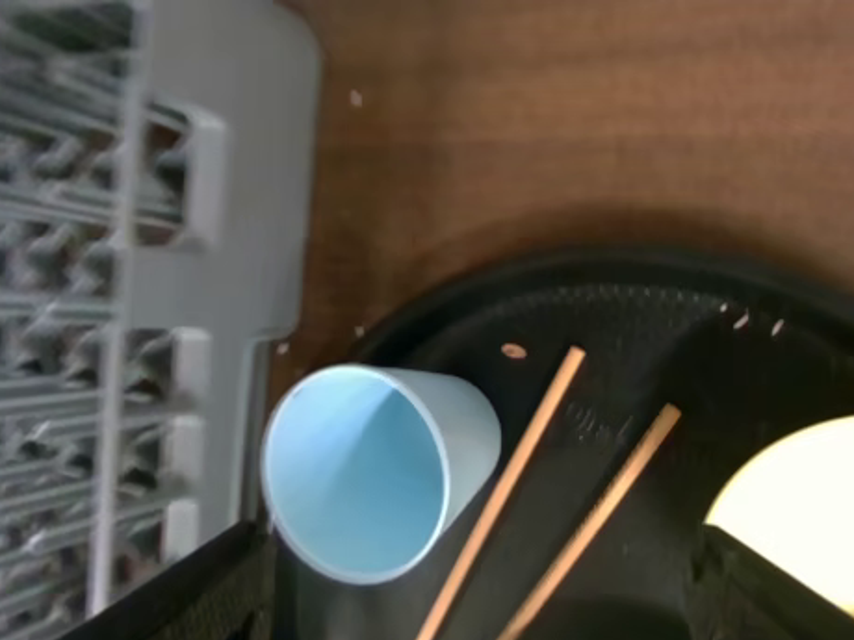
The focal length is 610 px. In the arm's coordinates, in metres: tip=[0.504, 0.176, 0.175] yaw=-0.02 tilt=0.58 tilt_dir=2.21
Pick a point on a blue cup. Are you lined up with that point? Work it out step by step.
Blue cup: pixel (383, 435)
Going straight down, the gripper lands at: (630, 421)
Offset right in the image ≈ -0.109 m
Offset up in the image ≈ -0.009 m
Image right, in the arm's axes = (cos(yaw), sin(yaw)) = (cos(-0.02), sin(-0.02)) = (1.000, -0.020)
Image up, in the arm's axes = (-sin(yaw), cos(yaw)) = (0.020, 1.000)
Move = offset right × image right + offset up × image up = -0.109 × (1.000, -0.020) + (-0.009) × (0.020, 1.000) = (-0.109, -0.007) m
Goal = tip + move = (0.504, 0.176) + (-0.109, -0.007) = (0.395, 0.169) m
Distance to move = √((-0.109)² + (-0.007)²) = 0.109 m
Lined up (within 0.02 m)? 0.109 ≥ 0.02, so no
